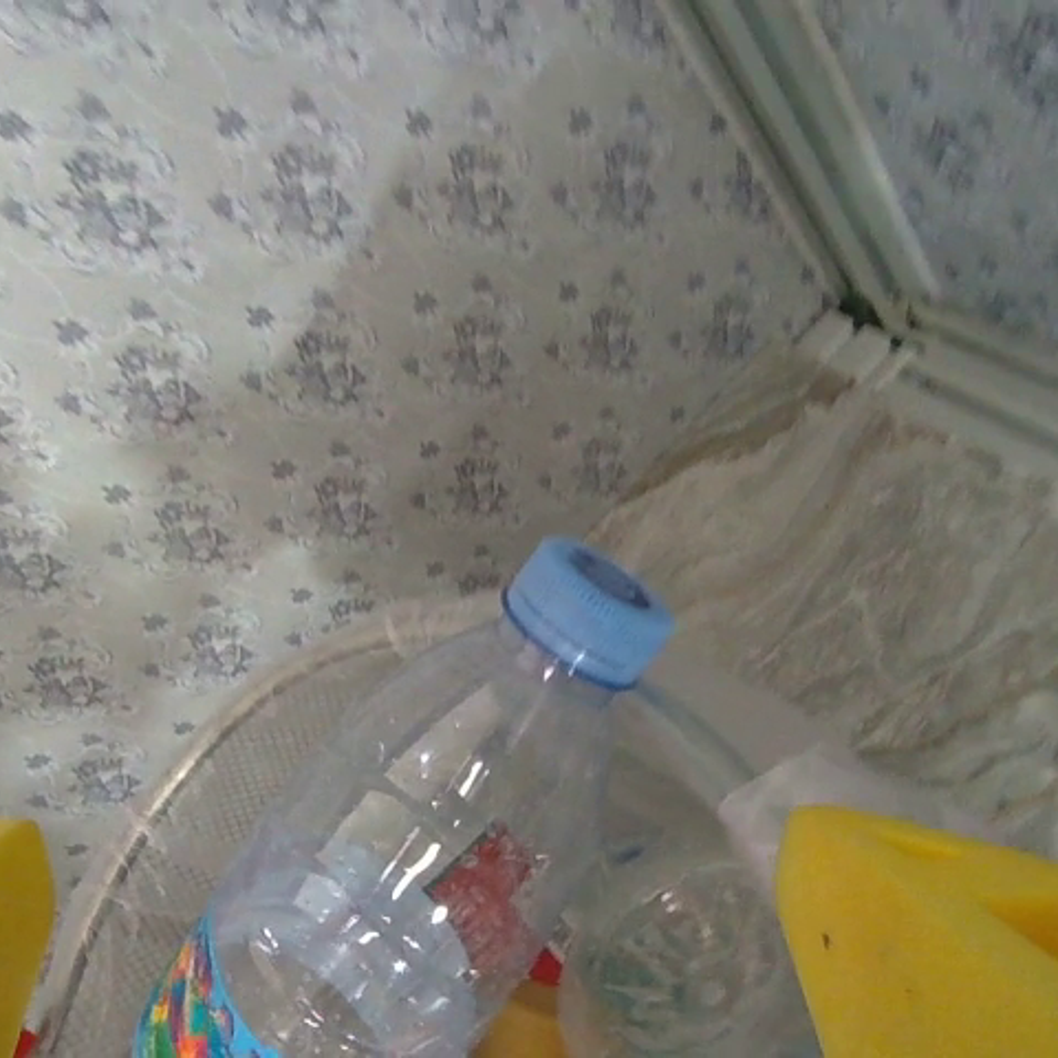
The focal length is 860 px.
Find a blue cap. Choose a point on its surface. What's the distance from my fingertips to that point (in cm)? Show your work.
Where the fingertips would meet: pixel (413, 855), depth ≈ 9.3 cm
Blue cap: pixel (569, 600), depth ≈ 16.5 cm
Forward = object depth − fingertip depth = 16.5 − 9.3 = 7.2 cm
Right of the fingertips ≈ 3.1 cm
Down from the fingertips ≈ -2.2 cm
Total distance = √(forward² + right² + down²) = √(7.2² + 3.1² + (-2.2)²) = 8.1 cm
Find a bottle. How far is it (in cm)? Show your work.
Location: (393, 898)
Edge pixels: (310, 766), (552, 931)
Span in the image = √((552 − 310)² + (931 − 766)²) = 293 px
Actual span ≈ 6.5 cm
Distance from the camera = focal length × actual span ÷ span in the image = 860 × 6.5 ÷ 293 = 19.1 cm
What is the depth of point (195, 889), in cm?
29.4
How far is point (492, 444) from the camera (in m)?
0.510
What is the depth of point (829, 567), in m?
0.457
